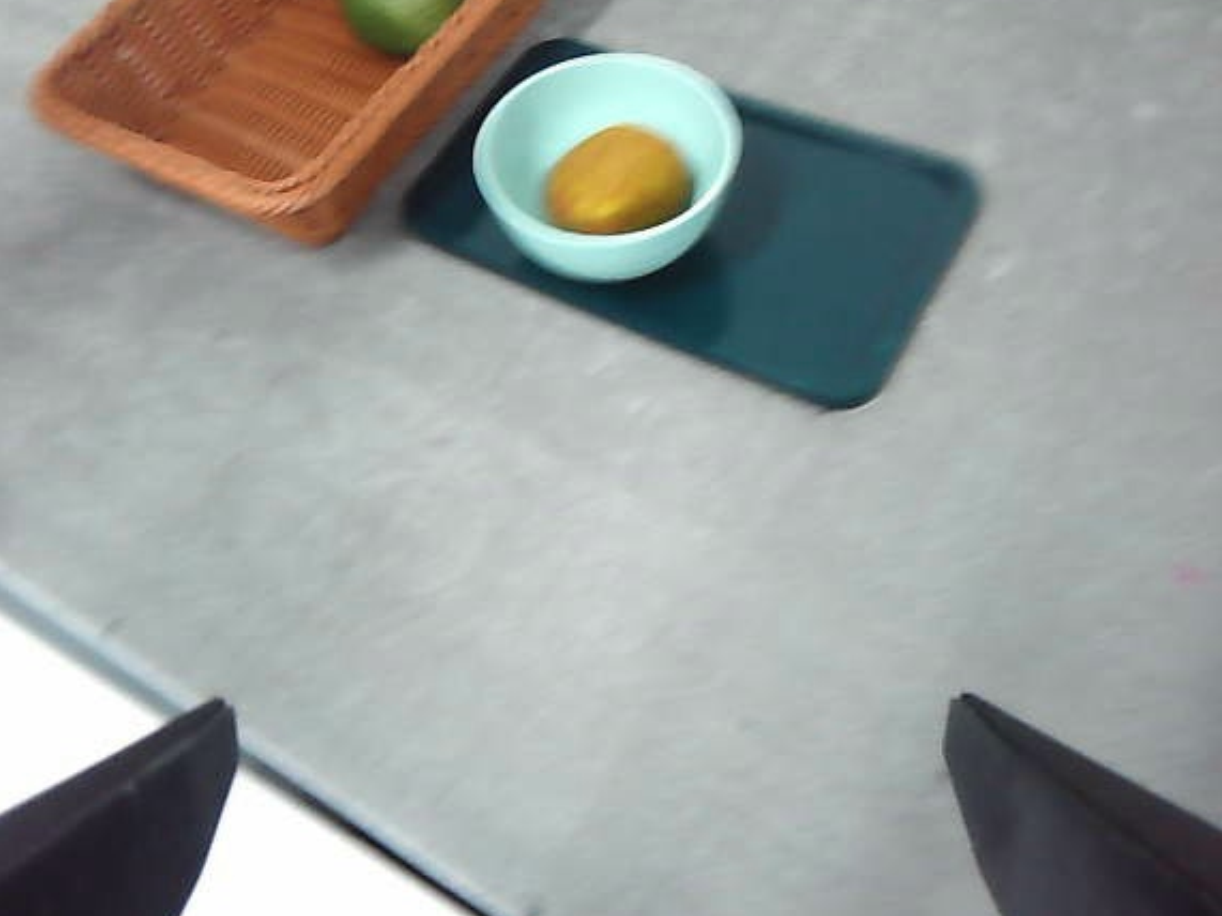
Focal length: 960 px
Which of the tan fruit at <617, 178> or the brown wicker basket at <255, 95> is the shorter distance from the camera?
The tan fruit, by the look of it.

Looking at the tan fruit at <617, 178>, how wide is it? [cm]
About 6.9 cm.

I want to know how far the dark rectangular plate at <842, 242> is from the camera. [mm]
478 mm or so.

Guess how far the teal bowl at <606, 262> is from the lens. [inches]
Looks like 17.6 in.

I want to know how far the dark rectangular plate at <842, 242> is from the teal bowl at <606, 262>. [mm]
Around 122 mm.

